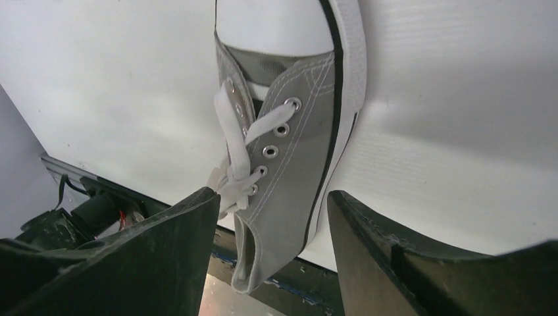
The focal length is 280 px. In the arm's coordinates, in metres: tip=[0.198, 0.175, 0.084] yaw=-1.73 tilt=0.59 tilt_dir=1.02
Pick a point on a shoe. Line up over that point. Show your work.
Shoe: pixel (289, 97)
Going straight down, the gripper lands at: (301, 158)
Gap right in the image ≈ -0.007 m
Gap up in the image ≈ 0.040 m
Image right, in the arm's axes = (cos(yaw), sin(yaw)) = (cos(-1.73), sin(-1.73)) = (-0.159, -0.987)
Image up, in the arm's axes = (-sin(yaw), cos(yaw)) = (0.987, -0.159)
Move = gap right × image right + gap up × image up = -0.007 × (-0.159, -0.987) + 0.040 × (0.987, -0.159) = (0.041, 0.001) m
Goal = tip + move = (0.198, 0.175) + (0.041, 0.001) = (0.239, 0.176) m
Distance to move = √(0.041² + 0.001²) = 0.041 m
Lined up before moving (within 0.02 m)? 0.041 ≥ 0.02, so no
